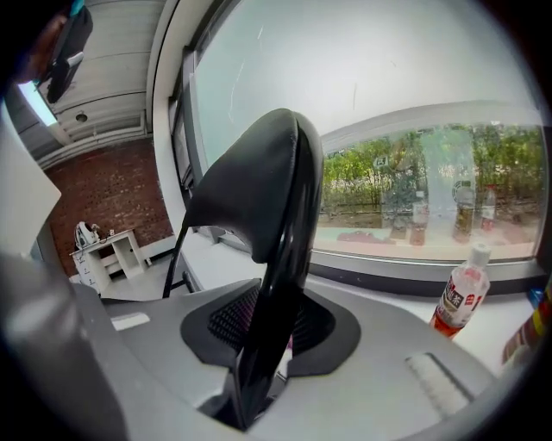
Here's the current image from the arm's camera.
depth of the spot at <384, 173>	10.9 in.
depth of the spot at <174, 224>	58.7 in.
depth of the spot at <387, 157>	9.8 in.
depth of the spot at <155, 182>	79.6 in.
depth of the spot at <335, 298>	11.8 in.
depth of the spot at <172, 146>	55.5 in.
